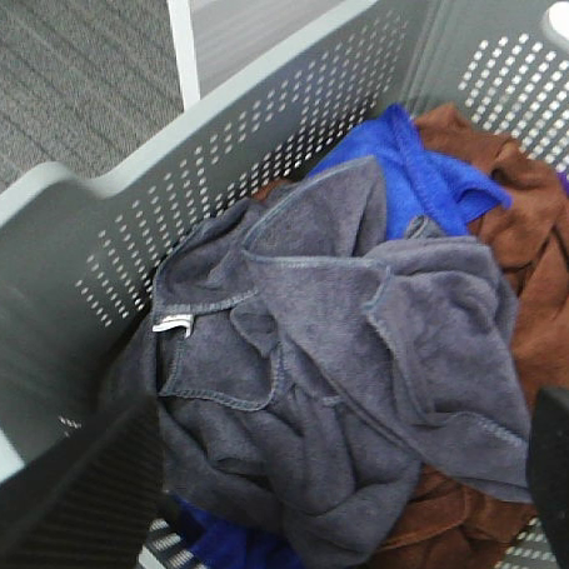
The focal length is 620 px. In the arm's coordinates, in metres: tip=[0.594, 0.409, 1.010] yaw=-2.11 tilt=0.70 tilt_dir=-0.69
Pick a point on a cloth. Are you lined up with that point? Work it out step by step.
Cloth: pixel (430, 184)
Going straight down, the gripper lands at: (280, 463)
Error right in the image ~ 0.089 m
Error up in the image ~ 0.171 m
Image right, in the arm's axes = (cos(yaw), sin(yaw)) = (cos(-2.11), sin(-2.11)) = (-0.513, -0.858)
Image up, in the arm's axes = (-sin(yaw), cos(yaw)) = (0.858, -0.513)
Move = error right * image right + error up * image up = 0.089 * (-0.513, -0.858) + 0.171 * (0.858, -0.513) = (0.101, -0.164) m
Target = tip + move = (0.594, 0.409) + (0.101, -0.164) = (0.695, 0.245) m
Length of the move = sqrt(0.101**2 + (-0.164)**2) = 0.193 m
Lined up (within 0.02 m)? 0.193 >= 0.02, so no
